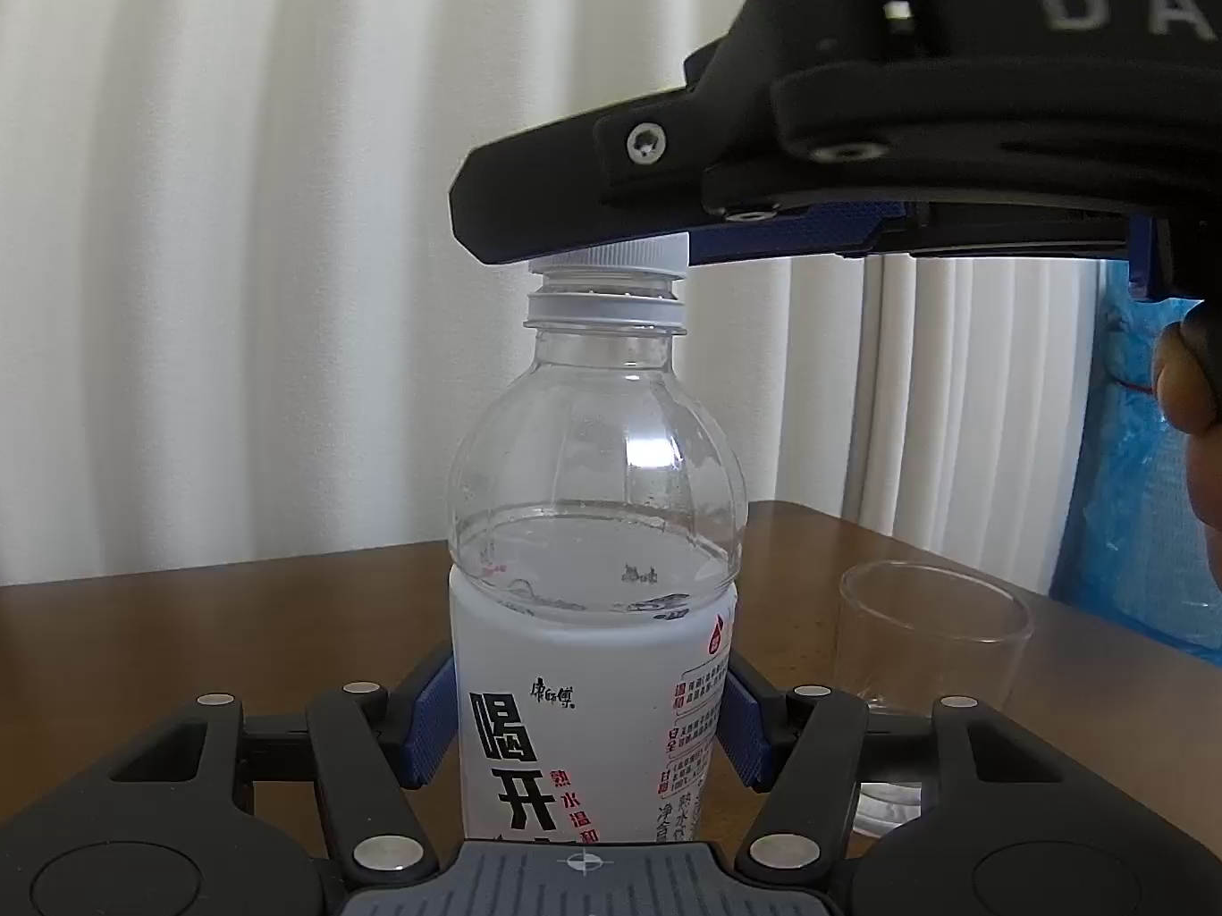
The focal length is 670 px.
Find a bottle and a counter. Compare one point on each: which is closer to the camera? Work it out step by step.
Bottle: at (592, 594), depth ~ 10.6 cm
Counter: at (183, 636), depth ~ 33.6 cm
Depths: 10.6 < 33.6
Closer: bottle
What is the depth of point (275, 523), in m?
0.489
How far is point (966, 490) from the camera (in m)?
0.776
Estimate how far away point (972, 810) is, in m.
0.066
